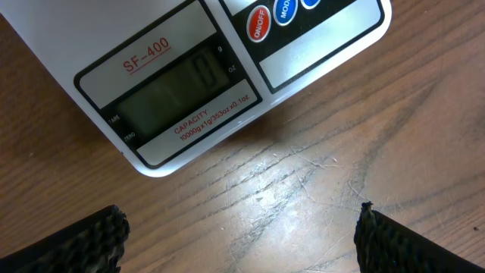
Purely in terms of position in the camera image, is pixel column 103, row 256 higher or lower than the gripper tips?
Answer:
lower
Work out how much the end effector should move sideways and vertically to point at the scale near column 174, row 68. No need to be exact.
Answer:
left: 3 centimeters / up: 5 centimeters
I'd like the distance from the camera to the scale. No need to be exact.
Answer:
11 centimeters
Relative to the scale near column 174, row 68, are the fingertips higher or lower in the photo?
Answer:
lower
